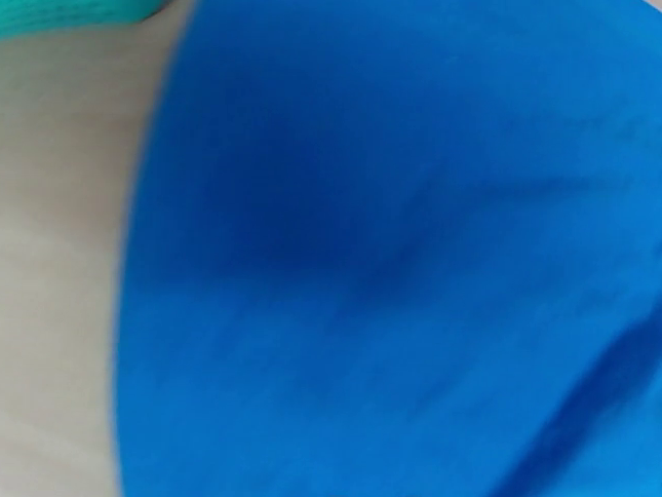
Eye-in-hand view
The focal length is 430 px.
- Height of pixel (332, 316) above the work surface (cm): 0.0
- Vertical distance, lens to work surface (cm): 15.7
